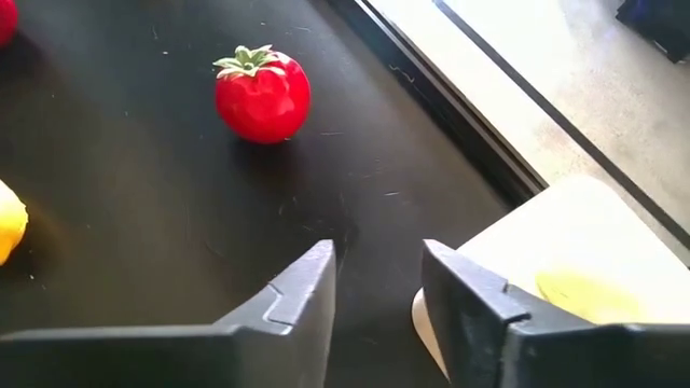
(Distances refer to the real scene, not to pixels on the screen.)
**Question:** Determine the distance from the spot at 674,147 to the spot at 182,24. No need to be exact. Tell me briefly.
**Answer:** Around 2214mm.

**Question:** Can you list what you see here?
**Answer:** I can see a red tomato, part of another red object, a yellow object at the left edge, a white object with a yellowish patch, a dark surface and two gripper fingers.

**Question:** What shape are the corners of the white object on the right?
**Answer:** The corners of the white object are rounded.

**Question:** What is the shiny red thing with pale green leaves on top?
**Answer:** A tomato

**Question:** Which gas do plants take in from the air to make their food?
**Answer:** Carbon dioxide

